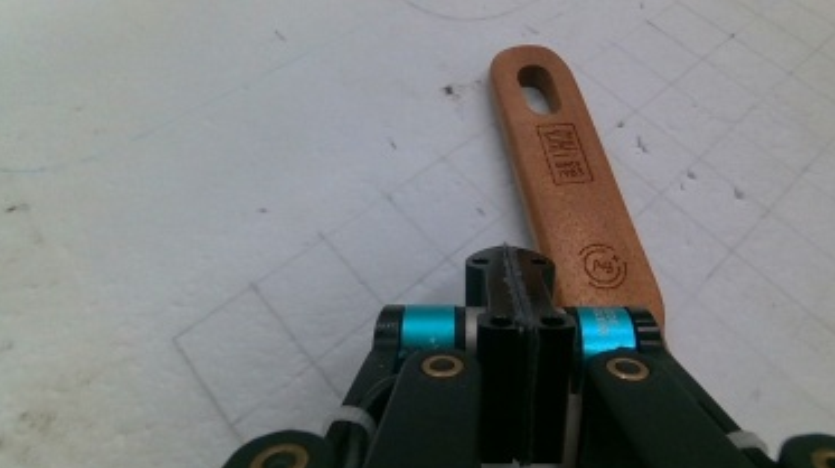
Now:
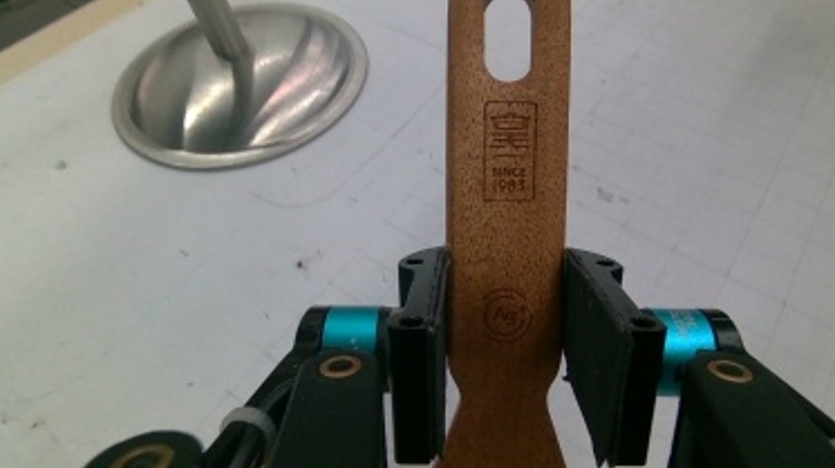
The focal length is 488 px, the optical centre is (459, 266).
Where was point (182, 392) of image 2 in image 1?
[249, 219]
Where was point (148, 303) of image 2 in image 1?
[218, 86]
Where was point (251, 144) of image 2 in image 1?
out of view
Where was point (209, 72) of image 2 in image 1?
out of view
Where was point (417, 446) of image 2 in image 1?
on the gripper
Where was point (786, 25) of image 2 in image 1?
out of view
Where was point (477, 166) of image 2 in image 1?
moved
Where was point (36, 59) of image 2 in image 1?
out of view
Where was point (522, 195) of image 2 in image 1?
moved
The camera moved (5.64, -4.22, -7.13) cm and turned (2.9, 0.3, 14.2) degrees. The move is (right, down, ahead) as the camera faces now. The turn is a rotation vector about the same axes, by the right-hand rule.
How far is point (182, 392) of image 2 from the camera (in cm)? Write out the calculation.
In image 1: (249, 219)
Lens distortion: small
With the camera's turn undone = (249, 219) rotated by (-2.9, -0.3, -14.2) degrees = (244, 297)
Disparity in y = 297 - 392 = -95 px
Pixels from centre = 297 - 266 = 31 px
Depth = (focal length * move down - pixels from centre * move ahead) / disparity = (488 * (-4.22) - 31 * (-7.13)) / (-95) = (-2059.36 - (-221.03)) / (-95) = -1838.33 / (-95) = 19.4 cm
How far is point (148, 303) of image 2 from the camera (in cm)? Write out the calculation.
In image 1: (218, 86)
Lens distortion: small
With the camera's turn undone = (218, 86) rotated by (-2.9, -0.3, -14.2) degrees = (185, 177)
Disparity in y = 177 - 303 = -126 px
Pixels from centre = 177 - 266 = -89 px
Depth = (focal length * move down - pixels from centre * move ahead) / disparity = (488 * (-4.22) - (-89) * (-7.13)) / (-126) = (-2059.36 - 634.57) / (-126) = -2693.93 / (-126) = 21.4 cm
